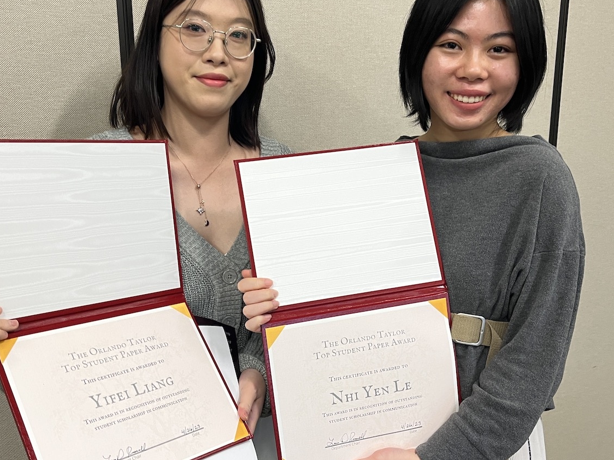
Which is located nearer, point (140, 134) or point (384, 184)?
point (384, 184)

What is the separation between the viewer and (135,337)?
819 millimetres

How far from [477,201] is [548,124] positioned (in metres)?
1.06

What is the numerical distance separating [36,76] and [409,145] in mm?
802

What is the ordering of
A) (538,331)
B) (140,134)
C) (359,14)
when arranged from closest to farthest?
1. (538,331)
2. (140,134)
3. (359,14)

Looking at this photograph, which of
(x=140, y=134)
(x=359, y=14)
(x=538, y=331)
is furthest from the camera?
(x=359, y=14)

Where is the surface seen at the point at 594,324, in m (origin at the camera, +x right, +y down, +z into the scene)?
(1.02, 0.34, 2.02)

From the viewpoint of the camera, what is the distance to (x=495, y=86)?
2.91 ft

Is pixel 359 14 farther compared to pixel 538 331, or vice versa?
pixel 359 14

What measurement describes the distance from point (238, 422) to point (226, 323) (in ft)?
0.71

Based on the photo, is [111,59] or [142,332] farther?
[111,59]

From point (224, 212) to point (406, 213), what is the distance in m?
0.36

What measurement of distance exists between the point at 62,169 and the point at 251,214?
0.28m

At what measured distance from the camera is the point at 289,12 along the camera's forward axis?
137 cm

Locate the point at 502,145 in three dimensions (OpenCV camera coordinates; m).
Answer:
(0.31, -0.14, 0.91)

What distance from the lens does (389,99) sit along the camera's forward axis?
1.56 m

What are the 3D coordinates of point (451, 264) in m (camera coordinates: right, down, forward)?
(0.23, 0.06, 0.91)

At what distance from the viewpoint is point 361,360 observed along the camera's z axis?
0.85 meters

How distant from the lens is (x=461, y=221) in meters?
0.91

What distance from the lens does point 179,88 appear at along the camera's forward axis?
0.98m

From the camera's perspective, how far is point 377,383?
86 cm

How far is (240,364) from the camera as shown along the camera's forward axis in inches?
39.8

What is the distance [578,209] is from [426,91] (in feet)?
1.00
